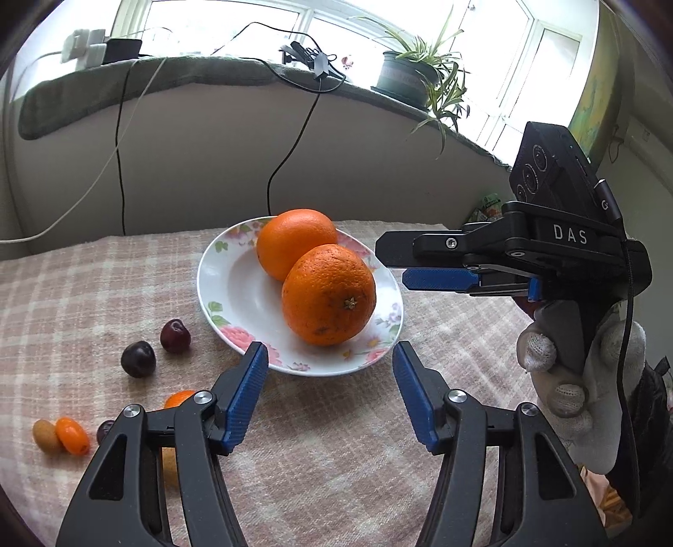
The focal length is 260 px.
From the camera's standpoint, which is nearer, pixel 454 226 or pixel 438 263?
pixel 438 263

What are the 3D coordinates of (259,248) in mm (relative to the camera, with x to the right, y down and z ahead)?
(-62, -28, 216)

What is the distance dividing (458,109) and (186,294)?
462 mm

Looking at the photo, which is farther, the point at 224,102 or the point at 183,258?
the point at 224,102

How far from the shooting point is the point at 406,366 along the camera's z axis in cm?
9.8

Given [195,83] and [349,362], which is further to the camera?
[195,83]

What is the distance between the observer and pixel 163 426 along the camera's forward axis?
0.198 ft

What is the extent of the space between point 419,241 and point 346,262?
0.217 feet

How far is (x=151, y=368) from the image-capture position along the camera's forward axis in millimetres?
136

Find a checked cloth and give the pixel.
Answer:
(84,286)

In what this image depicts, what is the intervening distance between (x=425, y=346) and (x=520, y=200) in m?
0.17

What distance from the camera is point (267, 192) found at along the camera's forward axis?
0.39 meters

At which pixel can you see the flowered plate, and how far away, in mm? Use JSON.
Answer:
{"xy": [210, 269], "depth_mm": 194}

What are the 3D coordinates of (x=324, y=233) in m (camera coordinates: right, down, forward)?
(-0.006, -0.040, 0.216)

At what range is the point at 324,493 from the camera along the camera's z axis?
123 mm

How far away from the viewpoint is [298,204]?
0.45 metres

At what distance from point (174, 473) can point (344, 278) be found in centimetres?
16.2

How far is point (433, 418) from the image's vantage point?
0.07 meters

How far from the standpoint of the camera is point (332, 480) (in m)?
0.13
